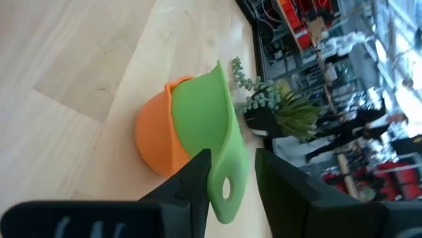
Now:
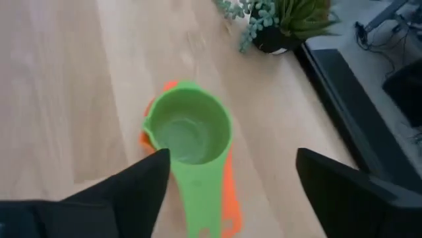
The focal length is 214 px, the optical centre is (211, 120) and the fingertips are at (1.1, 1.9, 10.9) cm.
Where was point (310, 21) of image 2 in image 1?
[301, 123]
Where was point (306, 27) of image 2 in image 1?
[295, 126]
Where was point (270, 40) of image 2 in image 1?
[260, 119]
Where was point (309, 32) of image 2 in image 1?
[294, 130]
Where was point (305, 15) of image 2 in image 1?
[298, 117]
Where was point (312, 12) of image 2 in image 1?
[304, 119]
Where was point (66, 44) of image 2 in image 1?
out of view
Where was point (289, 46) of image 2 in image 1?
[271, 134]
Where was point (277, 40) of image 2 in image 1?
[266, 123]
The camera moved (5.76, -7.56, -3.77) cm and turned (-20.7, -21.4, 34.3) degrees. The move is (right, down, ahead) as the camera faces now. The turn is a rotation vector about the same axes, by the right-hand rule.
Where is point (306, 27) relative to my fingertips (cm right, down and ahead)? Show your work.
Match in image 1: (295, 126)
Lens distortion: small
With the camera's turn undone = (295, 126) rotated by (20.7, 21.4, -34.3) degrees = (378, -60)
Disparity in y = -60 - 27 = -87 px
Pixels from centre = -60 - 120 = -180 px
Depth = (focal length · move down - pixels from centre · move ahead) / disparity = (214 · (-7.56) - (-180) · (-3.77)) / (-87) = (-1617.84 - 678.6) / (-87) = -2296.44 / (-87) = 26.4 cm
Right of the camera ≈ 11.9 cm
Down from the camera ≈ -11.6 cm
From the fingertips = (right, down, depth) - fingertips = (11.9, -11.6, 26.4) - (1.1, 1.9, 10.9) = (10.8, -13.5, 15.5) cm
Is that point where the fingertips would close? no
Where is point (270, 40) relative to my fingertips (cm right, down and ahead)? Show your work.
Match in image 1: (260, 119)
Lens distortion: small
With the camera's turn undone = (260, 119) rotated by (20.7, 21.4, -34.3) degrees = (323, -31)
Disparity in y = -31 - 40 = -71 px
Pixels from centre = -31 - 120 = -151 px
Depth = (focal length · move down - pixels from centre · move ahead) / disparity = (214 · (-7.56) - (-151) · (-3.77)) / (-71) = (-1617.84 - 569.27) / (-71) = -2187.11 / (-71) = 30.8 cm
Right of the camera = (x - centre x) · depth / focal length = (270 - 211) · 30.8 / 214 = 8.5 cm
Down from the camera = (y - centre y) · depth / focal length = (40 - 120) · 30.8 / 214 = -11.5 cm
From the fingertips = (right, down, depth) - fingertips = (8.5, -11.5, 30.8) - (1.1, 1.9, 10.9) = (7.4, -13.4, 19.9) cm
Is that point where the fingertips would close? no
